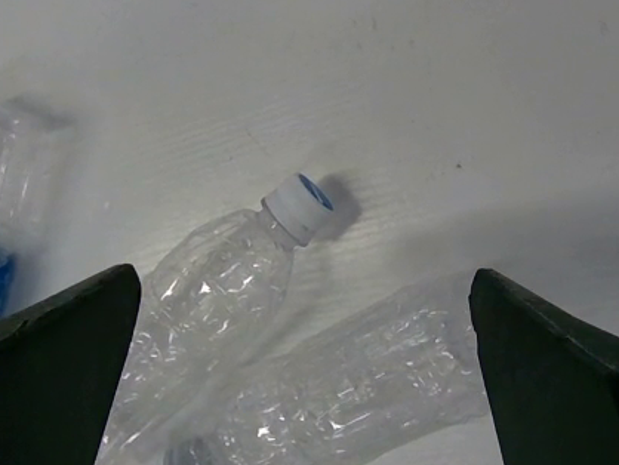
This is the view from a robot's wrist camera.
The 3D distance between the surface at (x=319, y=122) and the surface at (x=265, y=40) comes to 5.6cm.
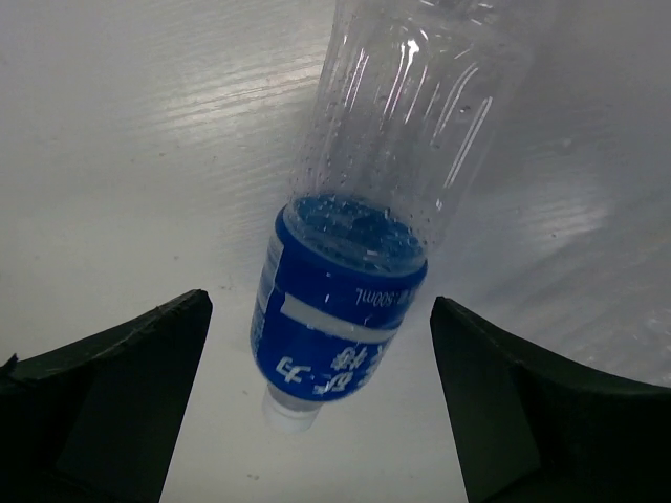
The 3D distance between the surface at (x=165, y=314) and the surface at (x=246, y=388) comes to 15.4cm.
